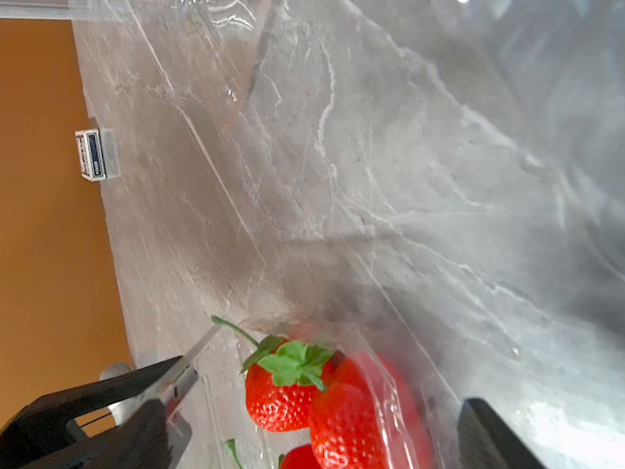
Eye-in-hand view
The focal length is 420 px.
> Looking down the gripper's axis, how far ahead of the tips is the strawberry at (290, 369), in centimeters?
5.6
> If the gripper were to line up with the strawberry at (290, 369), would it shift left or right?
left
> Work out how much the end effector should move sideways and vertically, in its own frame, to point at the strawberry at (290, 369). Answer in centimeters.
1.0 left, 4.9 down
